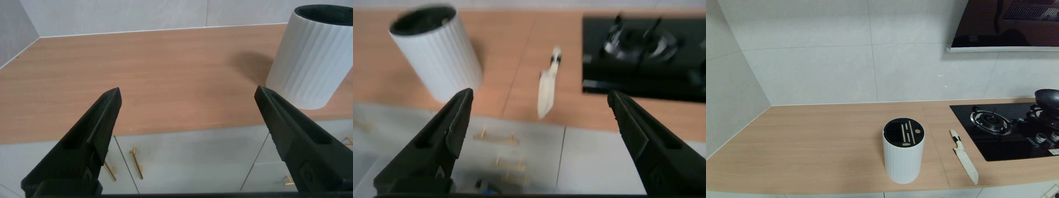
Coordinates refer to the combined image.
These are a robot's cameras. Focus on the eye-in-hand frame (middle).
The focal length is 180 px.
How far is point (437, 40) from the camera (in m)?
0.365
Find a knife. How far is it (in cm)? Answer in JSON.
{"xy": [547, 85], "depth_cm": 44.4}
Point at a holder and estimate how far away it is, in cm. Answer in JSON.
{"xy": [435, 49], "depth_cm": 37.1}
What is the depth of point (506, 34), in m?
0.616
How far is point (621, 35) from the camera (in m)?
0.540
